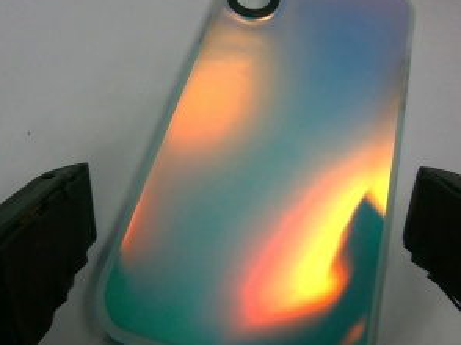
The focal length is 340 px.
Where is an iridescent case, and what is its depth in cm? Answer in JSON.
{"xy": [242, 275], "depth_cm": 10.2}
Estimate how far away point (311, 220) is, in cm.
10.9
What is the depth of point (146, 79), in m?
0.125
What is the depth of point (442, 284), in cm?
7.6
